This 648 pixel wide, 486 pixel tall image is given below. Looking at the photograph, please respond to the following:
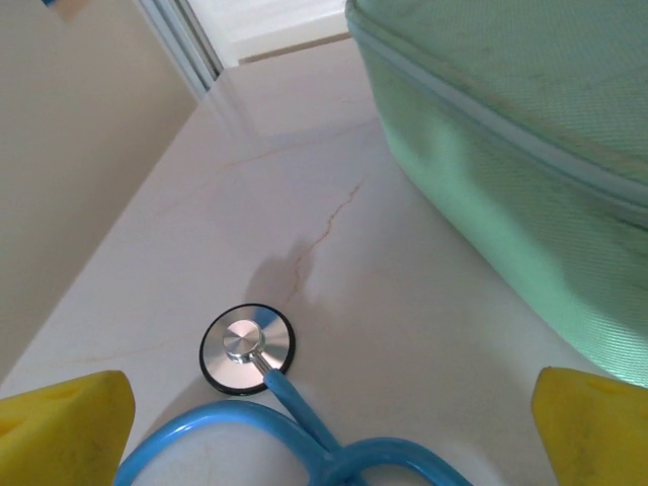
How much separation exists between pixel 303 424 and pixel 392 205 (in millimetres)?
131

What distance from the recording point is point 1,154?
29.5 centimetres

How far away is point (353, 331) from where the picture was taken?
7.37 inches

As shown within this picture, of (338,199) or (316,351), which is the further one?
(338,199)

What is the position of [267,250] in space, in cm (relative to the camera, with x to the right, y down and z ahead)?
(-3.5, 0.6, 24.4)

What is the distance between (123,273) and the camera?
278 mm

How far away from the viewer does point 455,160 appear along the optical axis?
15.8 cm

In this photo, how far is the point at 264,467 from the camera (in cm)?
15.8

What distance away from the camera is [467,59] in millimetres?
133

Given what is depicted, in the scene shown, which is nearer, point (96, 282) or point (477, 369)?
point (477, 369)

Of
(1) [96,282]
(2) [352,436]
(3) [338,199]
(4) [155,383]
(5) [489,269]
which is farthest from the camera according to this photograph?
(1) [96,282]

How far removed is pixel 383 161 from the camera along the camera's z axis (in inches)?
10.37

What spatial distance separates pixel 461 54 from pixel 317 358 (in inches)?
5.42

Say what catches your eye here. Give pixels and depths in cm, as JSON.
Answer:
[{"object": "blue stethoscope", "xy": [248, 349], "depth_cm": 18.5}]

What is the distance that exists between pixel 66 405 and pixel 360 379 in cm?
12.0

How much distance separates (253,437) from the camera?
0.168 m

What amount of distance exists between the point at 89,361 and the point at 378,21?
0.793 ft

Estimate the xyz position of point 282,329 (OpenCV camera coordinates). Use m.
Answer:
(-0.020, 0.043, 0.194)
